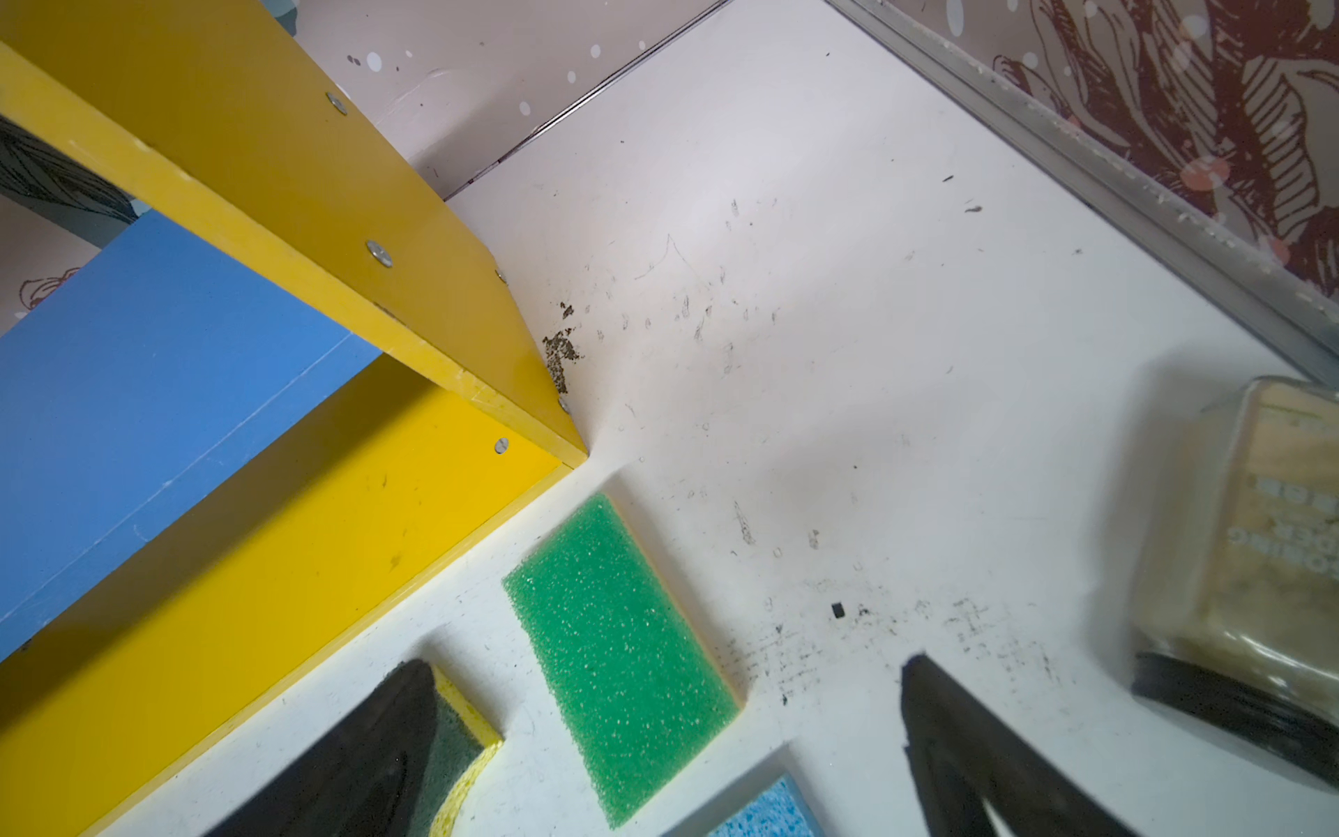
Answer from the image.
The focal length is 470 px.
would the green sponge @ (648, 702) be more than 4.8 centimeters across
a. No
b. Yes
b

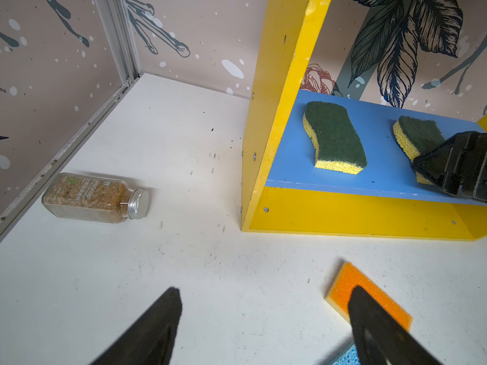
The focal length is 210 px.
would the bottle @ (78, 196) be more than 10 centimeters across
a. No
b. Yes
a

